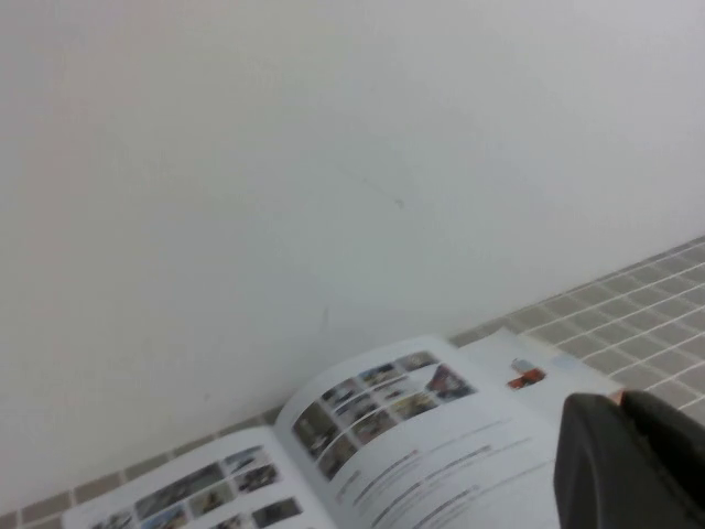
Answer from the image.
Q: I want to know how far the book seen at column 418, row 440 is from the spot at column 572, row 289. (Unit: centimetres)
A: About 40.3 cm.
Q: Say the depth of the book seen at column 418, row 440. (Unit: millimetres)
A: Roughly 573 mm from the viewpoint.
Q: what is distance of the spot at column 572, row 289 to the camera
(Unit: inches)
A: Approximately 34.5 in.
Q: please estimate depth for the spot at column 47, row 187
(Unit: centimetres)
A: Looks like 51.1 cm.
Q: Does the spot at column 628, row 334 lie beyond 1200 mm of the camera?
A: No.
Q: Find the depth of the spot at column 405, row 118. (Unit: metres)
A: Its depth is about 0.645 m.
